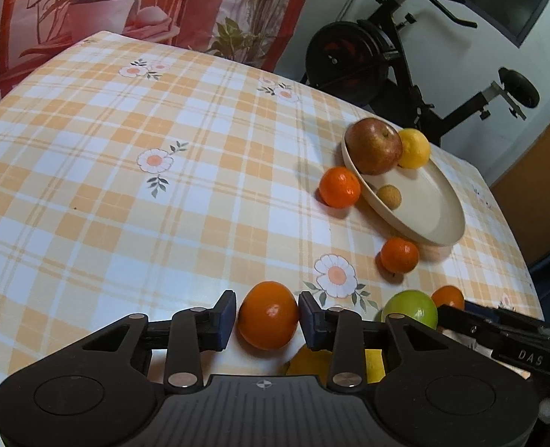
<question>Report the depth value at the surface at column 80, row 155.</question>
<answer>0.192 m.</answer>
<question>Report the depth value at the surface at column 210, row 108.</question>
<answer>0.288 m.</answer>
<question>Report the depth value at the surface at column 475, row 174.</question>
<answer>0.533 m.</answer>
